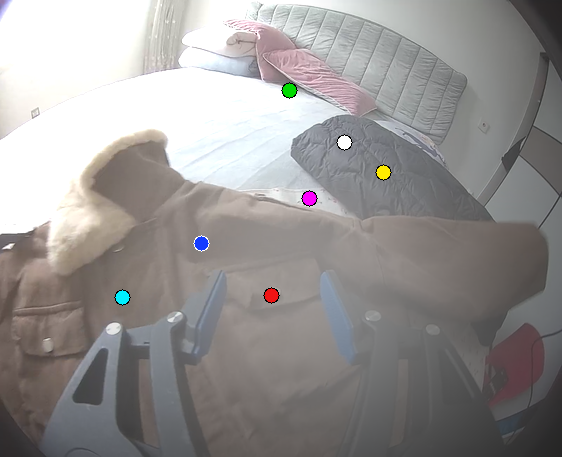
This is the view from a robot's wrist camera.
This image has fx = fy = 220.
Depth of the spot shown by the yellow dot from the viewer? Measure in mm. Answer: 314 mm
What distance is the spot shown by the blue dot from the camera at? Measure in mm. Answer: 193 mm
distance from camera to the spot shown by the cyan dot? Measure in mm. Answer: 143 mm
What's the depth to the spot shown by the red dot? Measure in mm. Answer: 184 mm
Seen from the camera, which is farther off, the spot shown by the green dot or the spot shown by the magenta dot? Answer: The spot shown by the green dot
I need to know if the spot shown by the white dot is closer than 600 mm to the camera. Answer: Yes
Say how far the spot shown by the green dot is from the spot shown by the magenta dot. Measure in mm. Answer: 848 mm
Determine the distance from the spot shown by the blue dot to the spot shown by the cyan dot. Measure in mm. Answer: 91 mm
